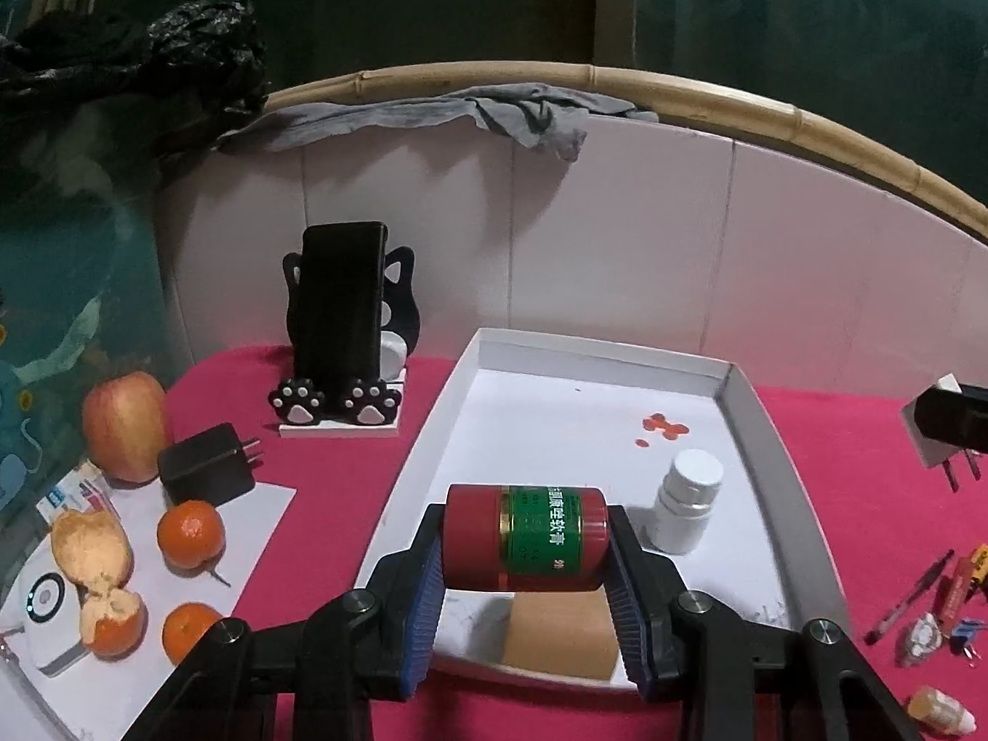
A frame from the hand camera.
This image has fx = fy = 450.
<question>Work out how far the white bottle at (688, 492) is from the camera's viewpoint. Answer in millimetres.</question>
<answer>230 millimetres</answer>
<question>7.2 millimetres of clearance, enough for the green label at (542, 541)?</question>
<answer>no</answer>
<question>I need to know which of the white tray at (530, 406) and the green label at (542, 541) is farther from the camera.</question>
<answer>the white tray</answer>
